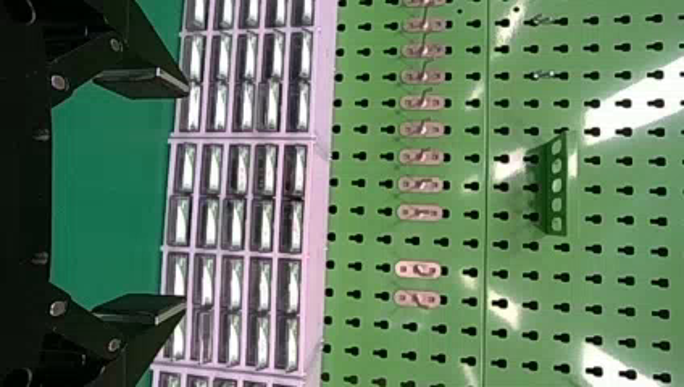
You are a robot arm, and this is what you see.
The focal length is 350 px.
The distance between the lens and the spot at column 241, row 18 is 20.6 inches.
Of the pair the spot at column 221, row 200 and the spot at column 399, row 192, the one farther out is the spot at column 399, row 192.
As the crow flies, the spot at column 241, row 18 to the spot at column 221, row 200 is 10.9 inches.
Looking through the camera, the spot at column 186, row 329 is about 19.4 inches away.
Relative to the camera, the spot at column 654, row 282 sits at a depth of 22.3 inches.
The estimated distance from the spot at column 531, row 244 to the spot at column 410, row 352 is 11.1 inches.
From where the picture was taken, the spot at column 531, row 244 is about 23.3 inches away.
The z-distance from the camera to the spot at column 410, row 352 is 24.2 inches.
